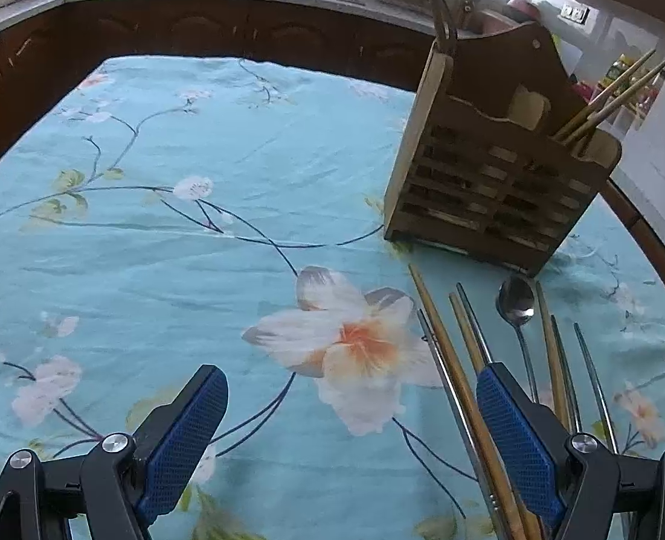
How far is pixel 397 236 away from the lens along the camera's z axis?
0.885ft

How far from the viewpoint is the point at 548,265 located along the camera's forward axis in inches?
11.70

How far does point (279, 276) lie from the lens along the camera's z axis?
8.81 inches

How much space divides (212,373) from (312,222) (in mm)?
171

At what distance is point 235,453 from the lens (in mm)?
147

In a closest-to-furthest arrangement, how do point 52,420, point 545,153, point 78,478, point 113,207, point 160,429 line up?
point 78,478, point 160,429, point 52,420, point 545,153, point 113,207

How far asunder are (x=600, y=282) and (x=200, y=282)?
1.164 feet

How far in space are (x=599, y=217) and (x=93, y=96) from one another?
660 millimetres

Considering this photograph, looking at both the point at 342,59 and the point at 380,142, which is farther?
the point at 342,59

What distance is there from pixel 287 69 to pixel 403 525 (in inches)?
21.24

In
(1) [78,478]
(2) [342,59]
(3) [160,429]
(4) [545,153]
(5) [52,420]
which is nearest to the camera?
(1) [78,478]

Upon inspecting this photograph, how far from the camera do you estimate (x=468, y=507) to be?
14.7 cm

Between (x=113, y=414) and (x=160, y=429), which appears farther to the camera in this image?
(x=113, y=414)

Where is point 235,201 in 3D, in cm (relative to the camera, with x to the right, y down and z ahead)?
(-7.0, -4.9, 26.0)

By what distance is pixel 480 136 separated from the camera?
20.5 cm

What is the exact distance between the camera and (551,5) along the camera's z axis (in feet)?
3.924

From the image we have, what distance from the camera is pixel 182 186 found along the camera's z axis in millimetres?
259

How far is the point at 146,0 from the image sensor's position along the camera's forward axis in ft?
2.781

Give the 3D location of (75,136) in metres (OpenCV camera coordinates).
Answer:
(-0.247, -0.126, 0.278)

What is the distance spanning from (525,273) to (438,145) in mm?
141

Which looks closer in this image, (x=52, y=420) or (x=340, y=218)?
(x=52, y=420)

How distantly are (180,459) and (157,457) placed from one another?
0.040ft

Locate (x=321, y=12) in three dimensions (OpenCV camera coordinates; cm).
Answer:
(-4.5, -79.9, 95.8)
